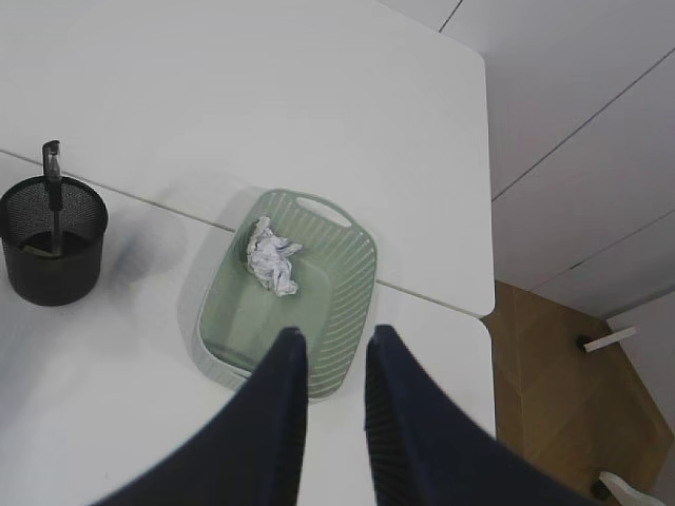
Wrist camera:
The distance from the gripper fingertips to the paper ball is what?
It's 17.4 inches.
